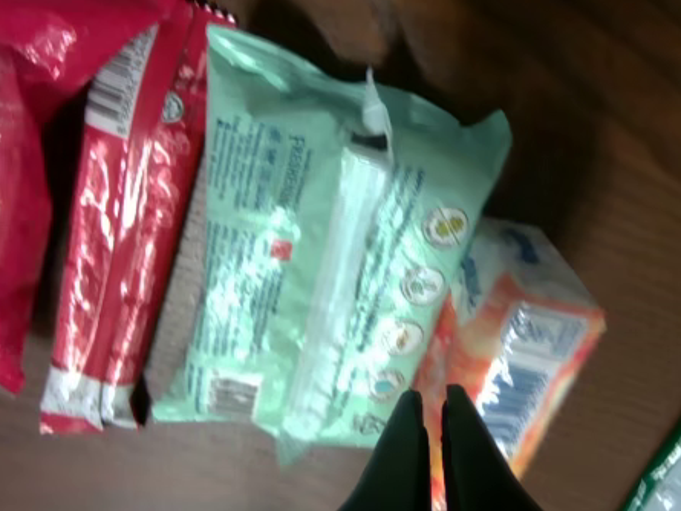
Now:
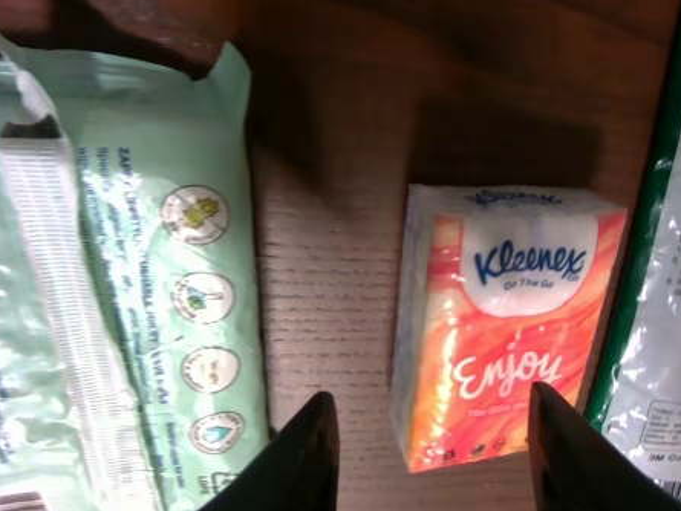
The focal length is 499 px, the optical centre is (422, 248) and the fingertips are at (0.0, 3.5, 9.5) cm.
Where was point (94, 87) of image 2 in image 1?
[407, 119]
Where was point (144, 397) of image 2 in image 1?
[349, 342]
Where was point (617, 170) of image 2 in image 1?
out of view
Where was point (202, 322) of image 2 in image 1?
[414, 302]
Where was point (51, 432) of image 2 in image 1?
[285, 346]
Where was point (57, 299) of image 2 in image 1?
[335, 258]
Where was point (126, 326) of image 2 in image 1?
[362, 289]
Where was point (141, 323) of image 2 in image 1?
[374, 290]
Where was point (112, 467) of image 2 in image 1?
[307, 386]
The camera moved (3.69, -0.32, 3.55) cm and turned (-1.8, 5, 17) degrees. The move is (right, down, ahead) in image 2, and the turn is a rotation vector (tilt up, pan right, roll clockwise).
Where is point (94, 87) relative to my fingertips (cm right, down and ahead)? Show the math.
Match in image 1: (407, 119)
Lens distortion: small
With the camera's turn undone = (407, 119) rotated by (1.8, -5, -17) degrees = (323, 118)
Parallax in x = 323 - 94 = 229 px
Pixels from centre = 323 - 422 = -99 px
Depth = (focal length · move right - pixels from centre · move ahead) / parallax = (499 · 3.69 - (-99) · 3.55) / 229 = (1841.31 - (-351.45)) / 229 = 2192.76 / 229 = 9.6 cm
Right of the camera = (x - centre x) · depth / focal length = (94 - 422) · 9.6 / 499 = -6.3 cm
Down from the camera = (y - centre y) · depth / focal length = (87 - 248) · 9.6 / 499 = -3.1 cm
Offset = (right, down, depth) - fingertips = (-6.3, -3.1, 9.6) - (0.0, 3.5, 9.5) = (-6.3, -6.6, 0.1) cm
Between the fingers? no
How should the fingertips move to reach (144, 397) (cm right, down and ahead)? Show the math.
Match in image 1: (349, 342)
Lens distortion: small
With the camera's turn undone = (349, 342) rotated by (1.8, -5, -17) degrees = (334, 351)
Parallax in x = 334 - 144 = 190 px
Pixels from centre = 334 - 422 = -88 px
Depth = (focal length · move right - pixels from centre · move ahead) / parallax = (499 · 3.69 - (-88) · 3.55) / 190 = (1841.31 - (-312.4)) / 190 = 2153.71 / 190 = 11.3 cm
Right of the camera = (x - centre x) · depth / focal length = (144 - 422) · 11.3 / 499 = -6.3 cm
Down from the camera = (y - centre y) · depth / focal length = (397 - 248) · 11.3 / 499 = 3.4 cm
Offset = (right, down, depth) - fingertips = (-6.3, 3.4, 11.3) - (0.0, 3.5, 9.5) = (-6.3, -0.1, 1.8) cm
Between the fingers? no
